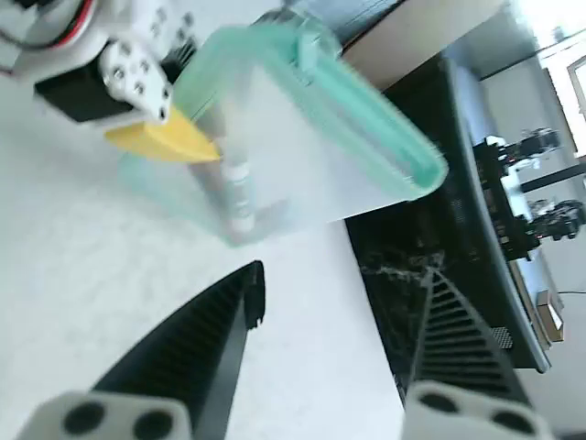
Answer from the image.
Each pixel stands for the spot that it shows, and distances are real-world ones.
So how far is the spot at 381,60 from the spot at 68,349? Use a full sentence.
A straight line from the spot at 381,60 to the spot at 68,349 would be 47.9 inches long.

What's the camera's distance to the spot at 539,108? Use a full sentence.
From the look of it, the spot at 539,108 is 69.6 inches from the camera.

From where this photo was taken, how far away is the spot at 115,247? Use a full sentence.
The distance between the lens and the spot at 115,247 is 13.1 inches.

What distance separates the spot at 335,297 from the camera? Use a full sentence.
From where the picture was taken, the spot at 335,297 is about 20.2 inches away.

